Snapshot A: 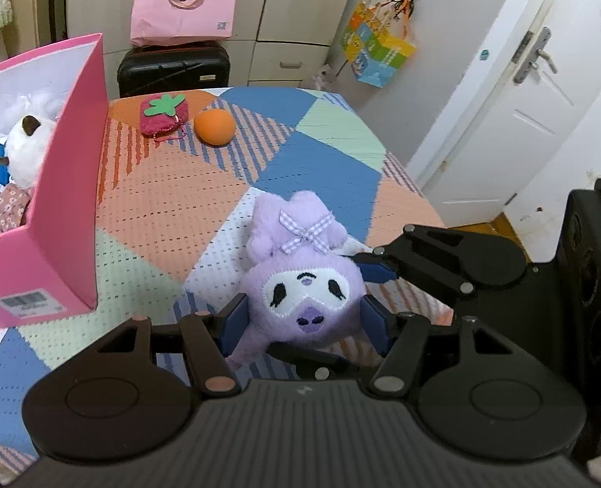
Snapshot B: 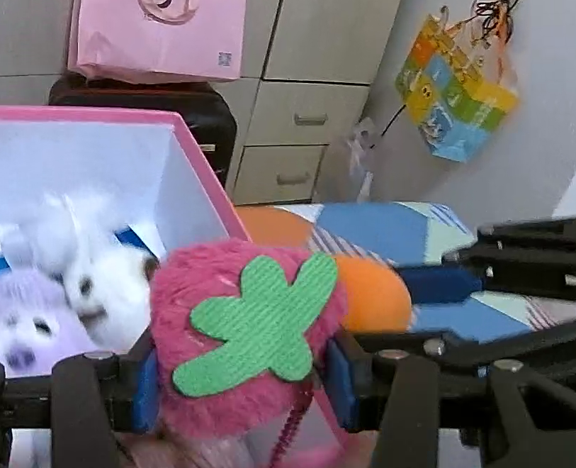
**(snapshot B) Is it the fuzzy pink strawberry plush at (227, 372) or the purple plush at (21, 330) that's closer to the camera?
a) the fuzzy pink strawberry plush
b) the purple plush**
a) the fuzzy pink strawberry plush

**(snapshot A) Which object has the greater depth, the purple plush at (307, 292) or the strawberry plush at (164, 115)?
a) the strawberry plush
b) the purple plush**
a) the strawberry plush

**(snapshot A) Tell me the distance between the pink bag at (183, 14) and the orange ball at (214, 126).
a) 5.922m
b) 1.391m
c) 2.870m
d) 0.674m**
d) 0.674m

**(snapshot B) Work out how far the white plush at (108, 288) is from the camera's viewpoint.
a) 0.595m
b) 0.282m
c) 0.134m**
b) 0.282m

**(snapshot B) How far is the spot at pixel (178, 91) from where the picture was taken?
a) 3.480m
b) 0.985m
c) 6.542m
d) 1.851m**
b) 0.985m

